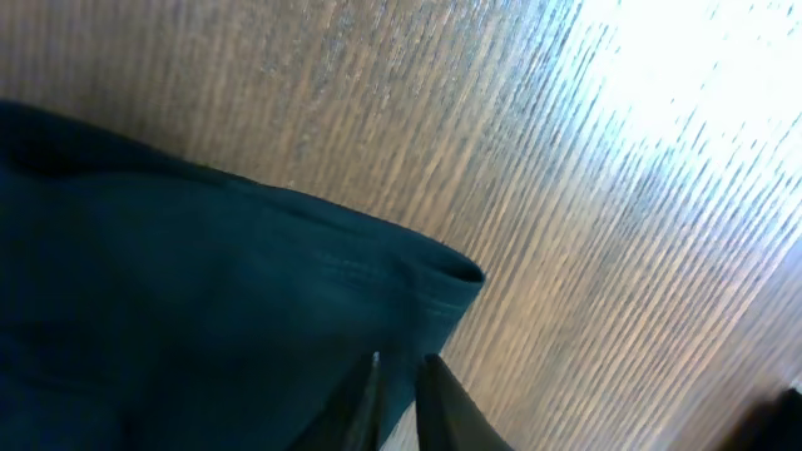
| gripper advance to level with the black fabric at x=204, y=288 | 0.022 metres. |
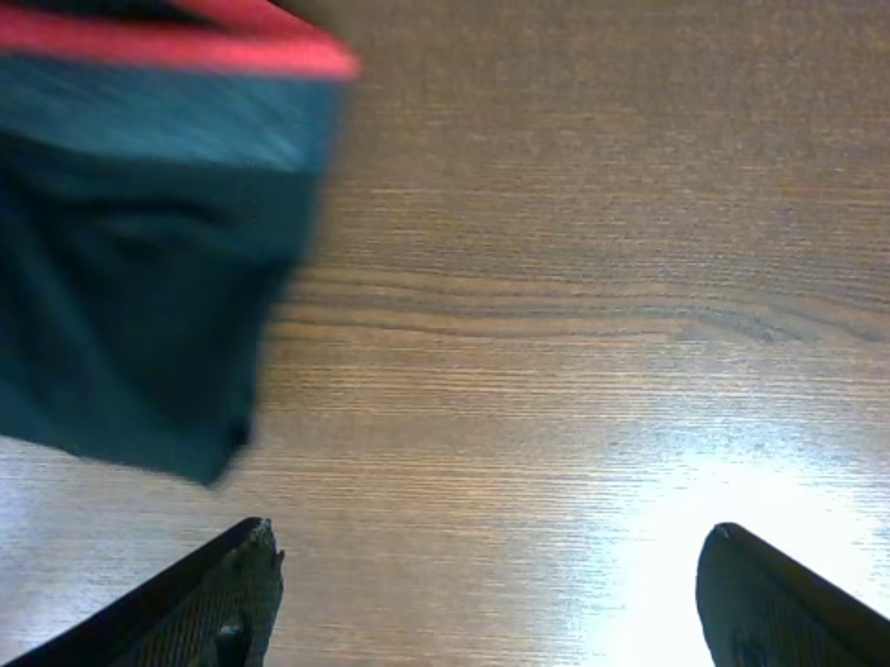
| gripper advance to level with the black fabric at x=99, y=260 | 0.207 metres. |
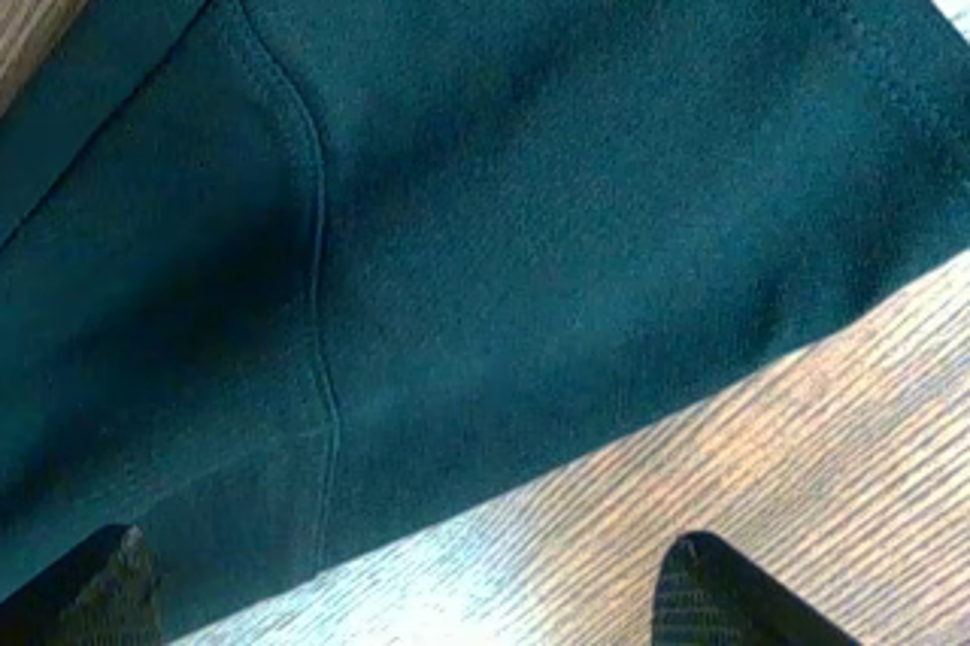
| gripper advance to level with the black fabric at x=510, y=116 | 0.083 metres. |
